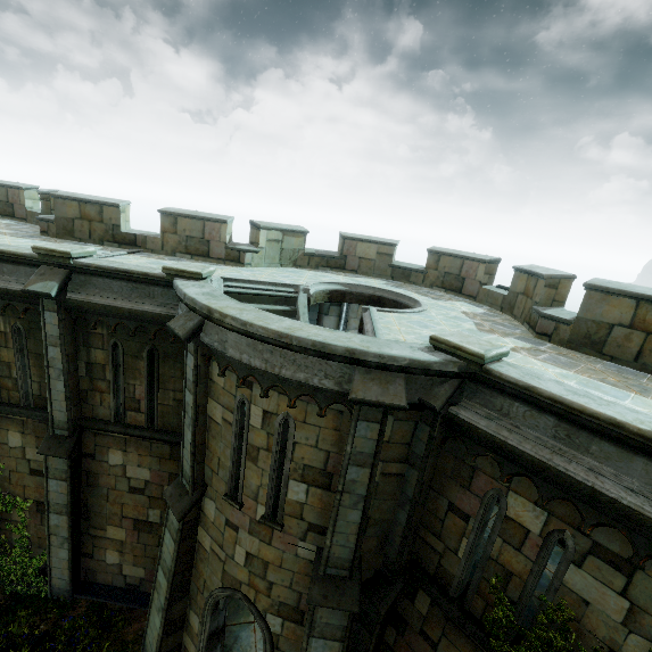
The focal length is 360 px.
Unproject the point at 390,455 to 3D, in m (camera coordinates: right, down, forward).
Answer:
(1.18, 2.38, 6.59)

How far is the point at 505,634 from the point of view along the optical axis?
5.96 metres

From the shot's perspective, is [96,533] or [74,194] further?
[74,194]

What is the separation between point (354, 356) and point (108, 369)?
7.57 meters

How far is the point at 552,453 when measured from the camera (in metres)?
5.13

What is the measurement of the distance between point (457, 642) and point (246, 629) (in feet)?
24.3

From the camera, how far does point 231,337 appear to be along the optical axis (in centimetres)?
663

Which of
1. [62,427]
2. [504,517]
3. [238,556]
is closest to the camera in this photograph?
[504,517]

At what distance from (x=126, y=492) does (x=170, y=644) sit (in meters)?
4.14

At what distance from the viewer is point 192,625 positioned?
9.23m

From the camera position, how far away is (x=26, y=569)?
10.8 m

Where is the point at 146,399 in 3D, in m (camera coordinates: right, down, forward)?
(-4.96, 2.06, 9.88)

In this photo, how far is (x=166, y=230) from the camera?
12.2 metres

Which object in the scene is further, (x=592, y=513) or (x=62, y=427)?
(x=62, y=427)

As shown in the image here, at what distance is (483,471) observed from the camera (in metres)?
6.10

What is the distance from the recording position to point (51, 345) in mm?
9165

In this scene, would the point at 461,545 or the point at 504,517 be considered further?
the point at 461,545

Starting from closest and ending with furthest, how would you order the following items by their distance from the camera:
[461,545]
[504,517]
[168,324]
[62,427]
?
[504,517], [461,545], [168,324], [62,427]

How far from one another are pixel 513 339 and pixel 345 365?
4564 millimetres

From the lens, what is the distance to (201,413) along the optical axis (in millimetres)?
7903

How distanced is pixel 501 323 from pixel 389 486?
17.9 ft

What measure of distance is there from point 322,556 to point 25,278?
9651 millimetres

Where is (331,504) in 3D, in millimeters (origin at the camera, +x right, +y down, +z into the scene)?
(108, 3465, 6937)
